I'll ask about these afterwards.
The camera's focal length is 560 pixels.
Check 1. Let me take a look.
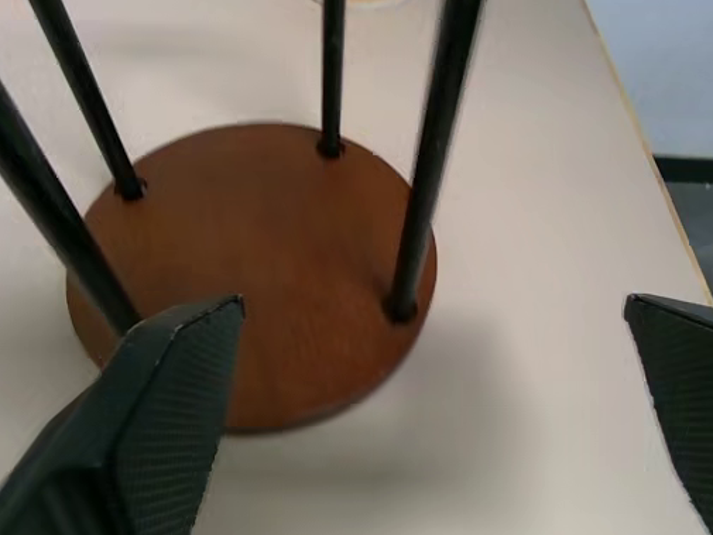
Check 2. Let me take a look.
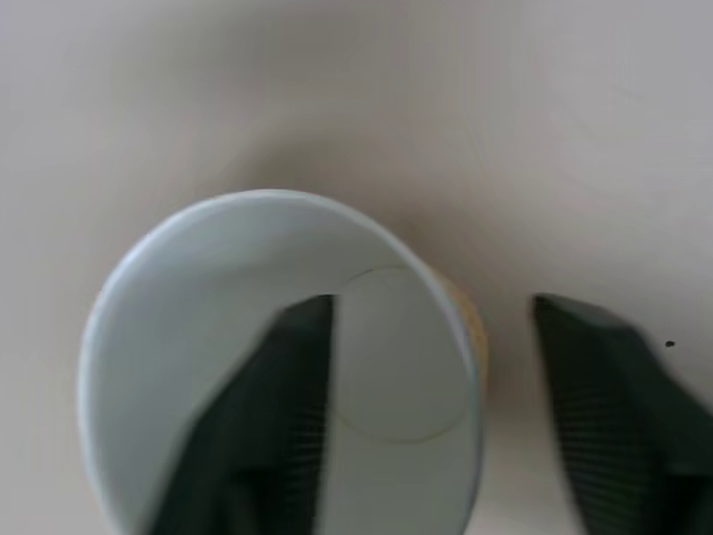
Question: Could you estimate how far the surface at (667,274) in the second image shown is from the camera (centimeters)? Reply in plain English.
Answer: The surface at (667,274) in the second image shown sits 14.9 cm from the camera.

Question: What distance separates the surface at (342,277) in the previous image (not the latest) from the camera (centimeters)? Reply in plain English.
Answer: From the lens, the surface at (342,277) in the previous image (not the latest) is about 16.2 cm away.

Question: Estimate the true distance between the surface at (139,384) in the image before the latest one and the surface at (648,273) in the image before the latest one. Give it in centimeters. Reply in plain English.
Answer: In the real scene, the surface at (139,384) in the image before the latest one and the surface at (648,273) in the image before the latest one are separated by 17.0 cm, point to point.

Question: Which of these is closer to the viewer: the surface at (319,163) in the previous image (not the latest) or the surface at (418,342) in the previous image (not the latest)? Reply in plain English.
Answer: Looking at the surface at (319,163) in the previous image (not the latest) and the surface at (418,342) in the previous image (not the latest), the camera sits closer to the surface at (418,342) in the previous image (not the latest).

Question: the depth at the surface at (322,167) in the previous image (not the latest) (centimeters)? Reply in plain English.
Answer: The distance from the camera to the surface at (322,167) in the previous image (not the latest) is 18.8 cm.

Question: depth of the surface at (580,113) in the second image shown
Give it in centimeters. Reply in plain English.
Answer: In camera coordinates, the surface at (580,113) in the second image shown has a depth of 15.5 cm.

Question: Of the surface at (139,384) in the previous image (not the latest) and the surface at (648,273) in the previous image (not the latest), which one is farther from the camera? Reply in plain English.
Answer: Between the surface at (648,273) in the previous image (not the latest) and the surface at (139,384) in the previous image (not the latest), the more distant from the lens is the surface at (648,273) in the previous image (not the latest).

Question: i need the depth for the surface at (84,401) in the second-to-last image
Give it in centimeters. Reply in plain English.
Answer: In camera coordinates, the surface at (84,401) in the second-to-last image has a depth of 6.4 cm.

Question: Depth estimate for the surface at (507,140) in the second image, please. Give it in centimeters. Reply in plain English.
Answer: The depth of the surface at (507,140) in the second image is 16.1 cm.

